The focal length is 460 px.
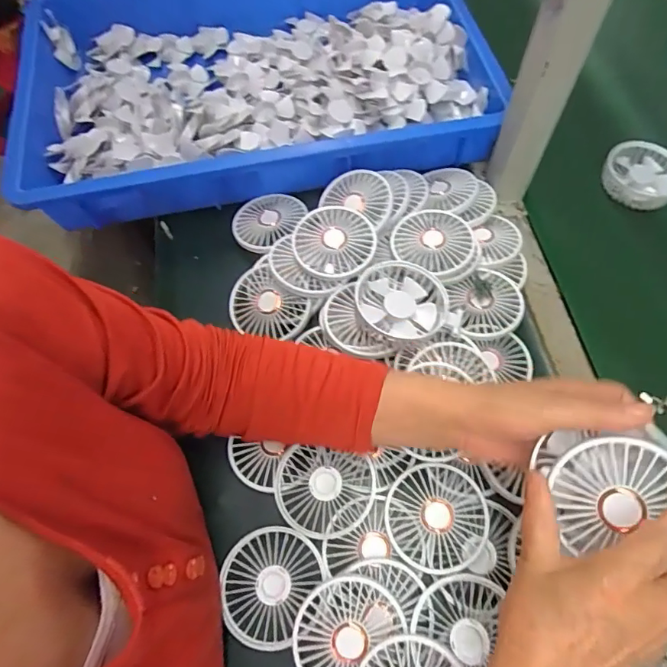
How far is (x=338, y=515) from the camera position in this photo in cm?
41.4

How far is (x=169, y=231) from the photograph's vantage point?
0.572m

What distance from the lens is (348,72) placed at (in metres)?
0.581

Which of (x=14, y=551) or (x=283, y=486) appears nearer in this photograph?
(x=14, y=551)

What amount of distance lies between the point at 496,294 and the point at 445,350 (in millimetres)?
91

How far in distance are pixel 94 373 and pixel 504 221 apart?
45.9cm

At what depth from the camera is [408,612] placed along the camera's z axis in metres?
0.373

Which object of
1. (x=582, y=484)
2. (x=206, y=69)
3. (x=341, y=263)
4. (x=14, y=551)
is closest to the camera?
(x=14, y=551)

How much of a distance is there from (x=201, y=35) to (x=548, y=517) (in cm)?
76.8

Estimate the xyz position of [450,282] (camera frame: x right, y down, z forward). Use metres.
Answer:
(0.124, -0.054, 0.480)

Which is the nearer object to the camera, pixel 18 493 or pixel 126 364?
pixel 18 493

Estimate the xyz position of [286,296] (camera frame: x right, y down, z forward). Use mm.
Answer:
(-49, -39, 496)

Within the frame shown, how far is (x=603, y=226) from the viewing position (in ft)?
1.839

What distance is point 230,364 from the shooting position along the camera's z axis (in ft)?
1.244

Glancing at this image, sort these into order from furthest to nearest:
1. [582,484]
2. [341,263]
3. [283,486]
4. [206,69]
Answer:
1. [206,69]
2. [341,263]
3. [283,486]
4. [582,484]

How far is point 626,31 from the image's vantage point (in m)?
0.754

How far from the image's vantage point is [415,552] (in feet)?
1.303

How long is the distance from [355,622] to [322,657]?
0.119ft

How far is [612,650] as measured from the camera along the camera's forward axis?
0.244 meters

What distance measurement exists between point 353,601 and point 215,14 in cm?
78.3

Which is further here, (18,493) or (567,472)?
(567,472)

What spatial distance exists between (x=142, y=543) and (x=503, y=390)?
0.815ft

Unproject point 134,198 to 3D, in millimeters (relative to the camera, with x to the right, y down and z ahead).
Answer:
(-218, -149, 526)
